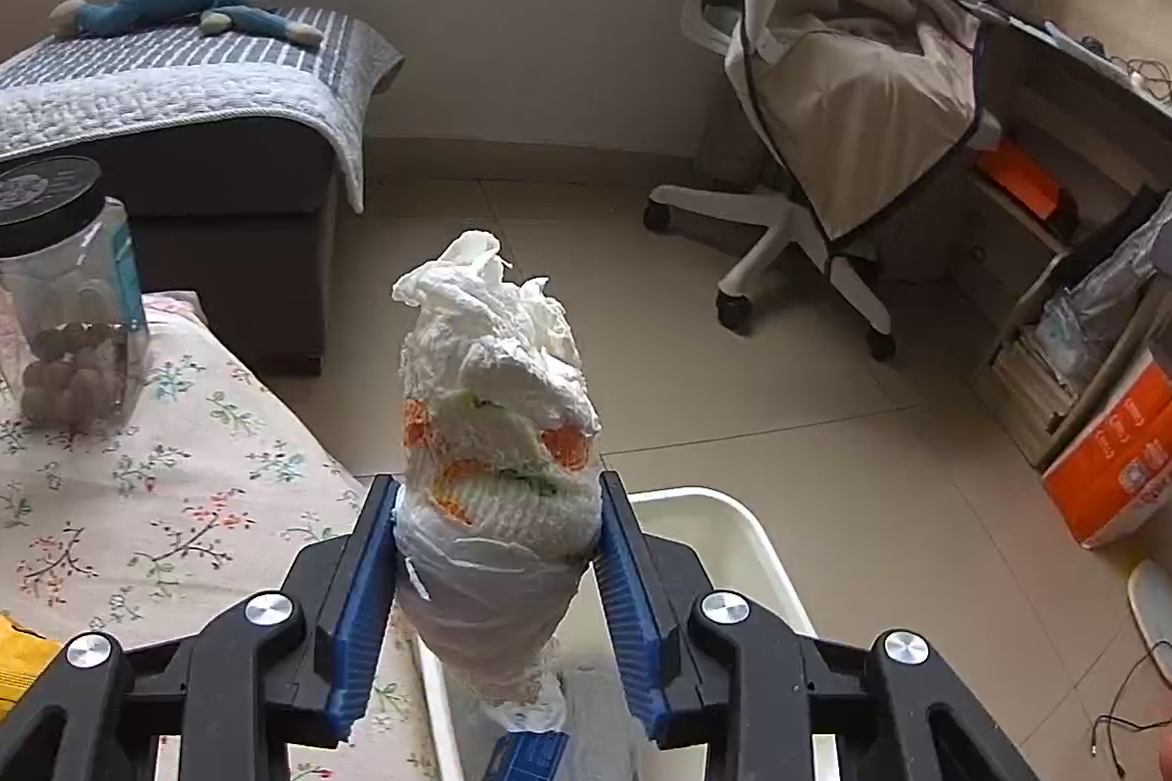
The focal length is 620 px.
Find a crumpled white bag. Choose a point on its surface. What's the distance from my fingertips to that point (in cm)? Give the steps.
Where the fingertips would meet: at (494, 503), depth ≈ 13.1 cm
Crumpled white bag: at (494, 421), depth ≈ 9.3 cm
Ahead = object depth − fingertip depth = 9.3 − 13.1 = -3.8 cm
Right of the fingertips ≈ 0.0 cm
Down from the fingertips ≈ -2.3 cm
Total distance = √(ahead² + right² + down²) = √((-3.8)² + 0.0² + (-2.3)²) = 4.4 cm
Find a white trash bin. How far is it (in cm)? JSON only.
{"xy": [748, 531], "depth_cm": 36.1}
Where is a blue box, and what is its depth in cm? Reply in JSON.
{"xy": [524, 776], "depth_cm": 39.1}
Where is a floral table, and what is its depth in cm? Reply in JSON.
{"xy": [159, 481], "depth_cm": 32.7}
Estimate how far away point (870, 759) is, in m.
0.051
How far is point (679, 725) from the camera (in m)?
0.062
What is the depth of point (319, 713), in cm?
6.2
